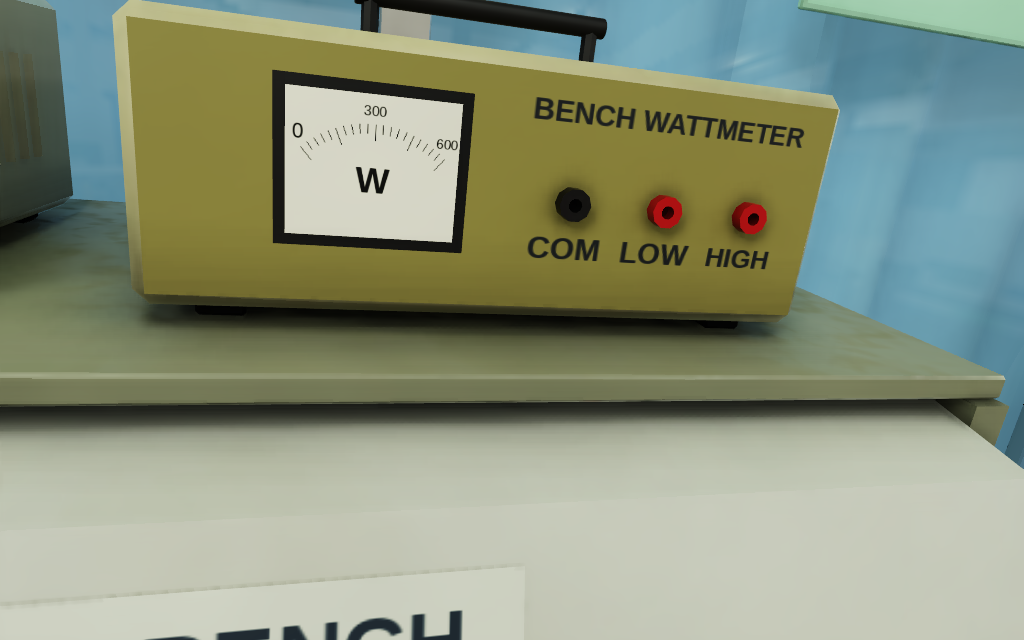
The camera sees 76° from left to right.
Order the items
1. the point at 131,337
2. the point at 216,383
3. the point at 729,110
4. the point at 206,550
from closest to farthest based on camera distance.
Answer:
1. the point at 206,550
2. the point at 216,383
3. the point at 131,337
4. the point at 729,110

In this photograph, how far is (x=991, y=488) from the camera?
27.6 centimetres

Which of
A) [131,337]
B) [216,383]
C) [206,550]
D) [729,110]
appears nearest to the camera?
[206,550]

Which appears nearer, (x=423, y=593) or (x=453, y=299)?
(x=423, y=593)

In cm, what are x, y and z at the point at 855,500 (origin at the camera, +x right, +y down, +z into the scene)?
(13.5, 7.1, 25.8)

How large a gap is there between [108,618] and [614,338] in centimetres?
21.6

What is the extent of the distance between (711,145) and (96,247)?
0.325m

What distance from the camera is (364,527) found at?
8.21 inches

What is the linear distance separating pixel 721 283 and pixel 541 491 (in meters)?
0.144

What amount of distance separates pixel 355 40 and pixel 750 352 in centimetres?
21.8

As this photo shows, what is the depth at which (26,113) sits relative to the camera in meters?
0.357

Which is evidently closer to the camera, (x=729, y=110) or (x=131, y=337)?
(x=131, y=337)

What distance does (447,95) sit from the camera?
254 millimetres

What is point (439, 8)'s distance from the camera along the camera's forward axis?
1.117 ft

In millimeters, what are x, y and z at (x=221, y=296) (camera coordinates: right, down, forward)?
(-115, -9, 260)

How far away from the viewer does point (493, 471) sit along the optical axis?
9.23 inches

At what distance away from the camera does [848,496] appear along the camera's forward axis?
257 mm

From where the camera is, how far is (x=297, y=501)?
20.8 cm

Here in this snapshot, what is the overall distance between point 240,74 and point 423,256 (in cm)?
9.4

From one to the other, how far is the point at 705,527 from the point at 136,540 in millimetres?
187

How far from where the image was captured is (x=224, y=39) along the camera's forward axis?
0.231m

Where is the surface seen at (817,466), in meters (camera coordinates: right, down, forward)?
(0.124, 0.059, 0.267)

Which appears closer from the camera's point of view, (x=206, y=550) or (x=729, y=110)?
(x=206, y=550)
